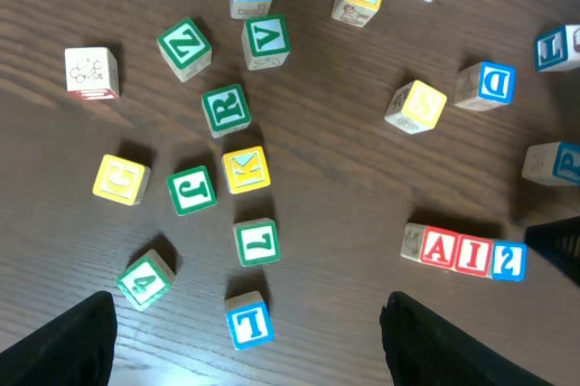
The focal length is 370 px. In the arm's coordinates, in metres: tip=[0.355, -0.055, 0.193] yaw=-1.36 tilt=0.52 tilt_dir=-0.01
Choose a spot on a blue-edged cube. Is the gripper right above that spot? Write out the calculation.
Blue-edged cube: at (248, 313)
Spot straight below the gripper: (213, 237)
Error right in the image: about 0.024 m
Error up in the image: about -0.053 m
Image right, in the arm's axes = (cos(yaw), sin(yaw)) = (cos(-1.36), sin(-1.36)) = (0.209, -0.978)
Image up, in the arm's axes = (-sin(yaw), cos(yaw)) = (0.978, 0.209)
Move = error right * image right + error up * image up = 0.024 * (0.209, -0.978) + (-0.053) * (0.978, 0.209) = (-0.047, -0.035) m
Target = tip + move = (0.355, -0.055) + (-0.047, -0.035) = (0.308, -0.090) m
Distance to move = sqrt((-0.047)^2 + (-0.035)^2) = 0.059 m
Lined up (within 0.02 m)? 0.059 >= 0.02, so no
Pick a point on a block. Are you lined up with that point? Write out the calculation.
Block: at (185, 49)
Spot straight below the gripper: (213, 237)
Error right in the image: about -0.024 m
Error up in the image: about 0.139 m
Image right, in the arm's axes = (cos(yaw), sin(yaw)) = (cos(-1.36), sin(-1.36)) = (0.209, -0.978)
Image up, in the arm's axes = (-sin(yaw), cos(yaw)) = (0.978, 0.209)
Move = error right * image right + error up * image up = -0.024 * (0.209, -0.978) + 0.139 * (0.978, 0.209) = (0.131, 0.053) m
Target = tip + move = (0.355, -0.055) + (0.131, 0.053) = (0.486, -0.002) m
Distance to move = sqrt(0.131^2 + 0.053^2) = 0.141 m
Lined up (within 0.02 m)? 0.141 >= 0.02, so no
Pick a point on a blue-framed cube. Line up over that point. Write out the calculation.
Blue-framed cube: at (508, 264)
Spot straight below the gripper: (213, 237)
Error right in the image: about 0.234 m
Error up in the image: about -0.019 m
Image right, in the arm's axes = (cos(yaw), sin(yaw)) = (cos(-1.36), sin(-1.36)) = (0.209, -0.978)
Image up, in the arm's axes = (-sin(yaw), cos(yaw)) = (0.978, 0.209)
Move = error right * image right + error up * image up = 0.234 * (0.209, -0.978) + (-0.019) * (0.978, 0.209) = (0.030, -0.233) m
Target = tip + move = (0.355, -0.055) + (0.030, -0.233) = (0.385, -0.288) m
Distance to move = sqrt(0.030^2 + (-0.233)^2) = 0.235 m
Lined up already (within 0.02 m)? 0.235 >= 0.02, so no
